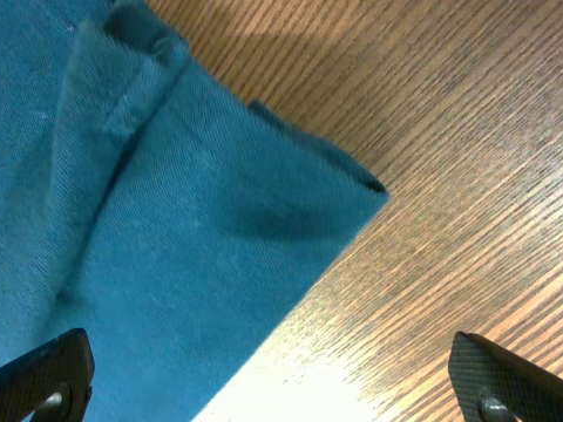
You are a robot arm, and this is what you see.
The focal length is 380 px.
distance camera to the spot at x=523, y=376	7.0 cm
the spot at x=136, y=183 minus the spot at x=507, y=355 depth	7.1 cm
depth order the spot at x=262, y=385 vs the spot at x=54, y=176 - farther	the spot at x=262, y=385
